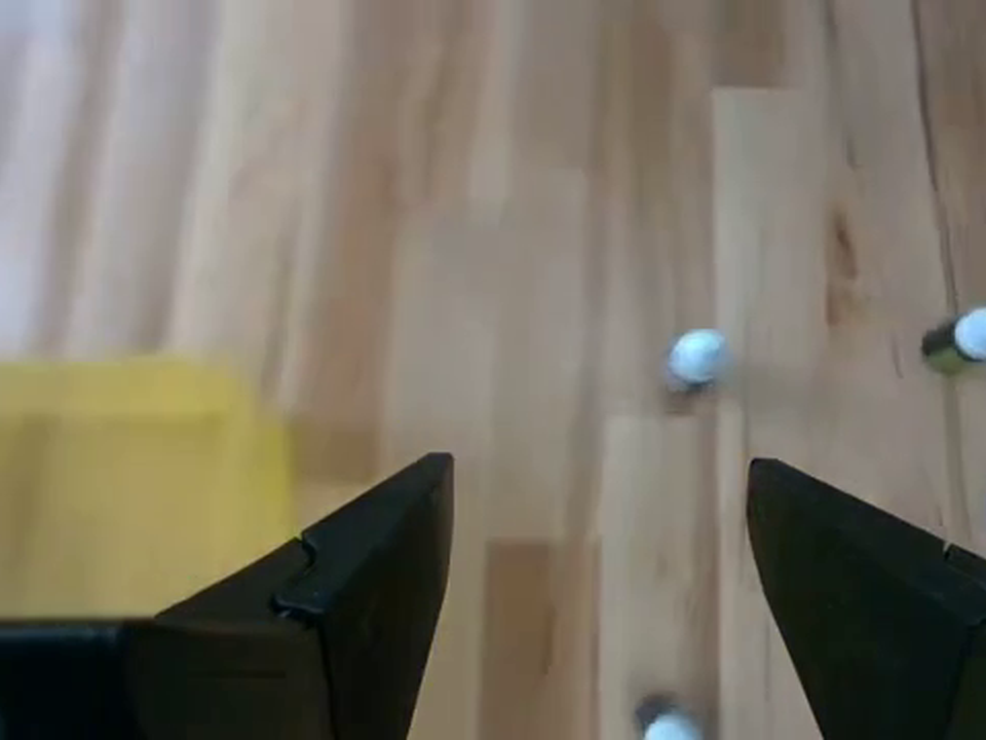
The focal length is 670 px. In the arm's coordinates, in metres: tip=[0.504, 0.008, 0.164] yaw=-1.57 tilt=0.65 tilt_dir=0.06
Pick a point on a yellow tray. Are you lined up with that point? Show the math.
Yellow tray: pixel (89, 473)
Where the gripper would land if lowered straight down: (600, 542)
Offset right in the picture: about -0.201 m
Offset up in the picture: about 0.026 m
Picture right, in the arm's axes = (cos(yaw), sin(yaw)) = (cos(-1.57), sin(-1.57)) = (0.001, -1.000)
Picture up, in the arm's axes = (-sin(yaw), cos(yaw)) = (1.000, 0.001)
Move = offset right * picture right + offset up * picture up = -0.201 * (0.001, -1.000) + 0.026 * (1.000, 0.001) = (0.026, 0.201) m
Goal = tip + move = (0.504, 0.008) + (0.026, 0.201) = (0.530, 0.209) m
Distance to move = sqrt(0.026^2 + 0.201^2) = 0.203 m
Lined up (within 0.02 m)? 0.203 >= 0.02, so no
